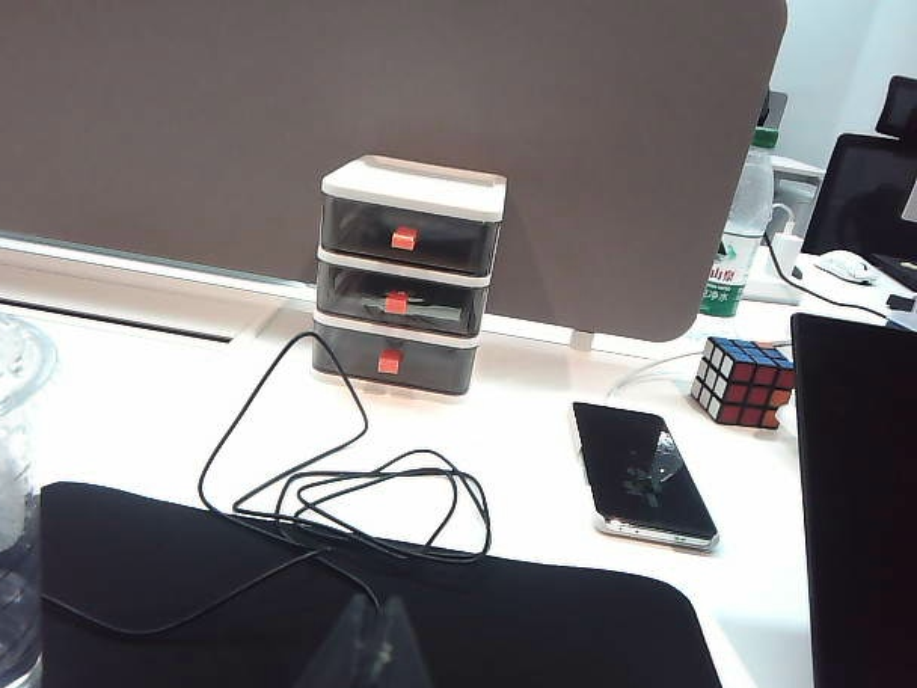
The approach depth from the fingertips to the phone is about 26.8 cm.
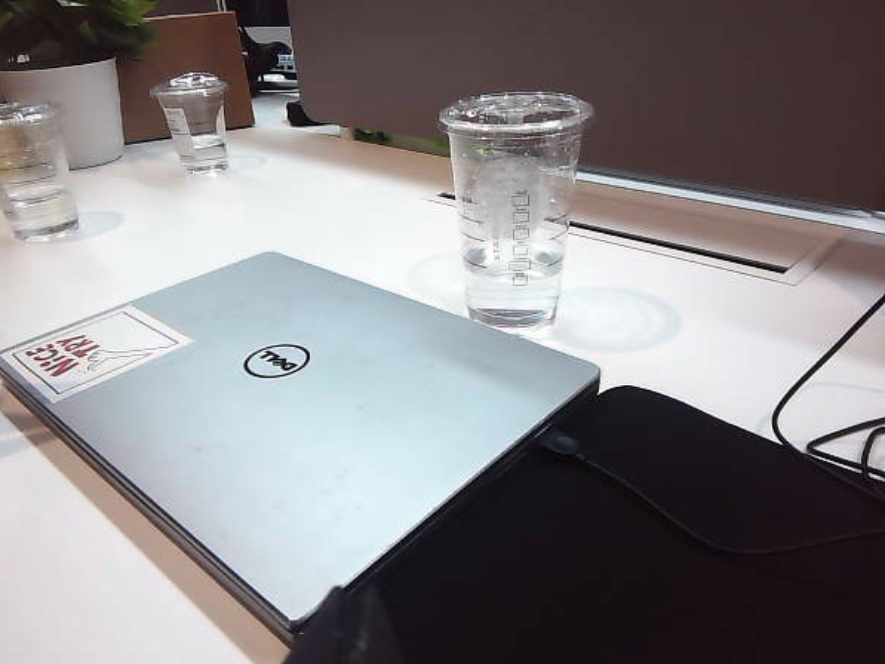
The approach depth from the fingertips to the laptop is about 22.6 cm.
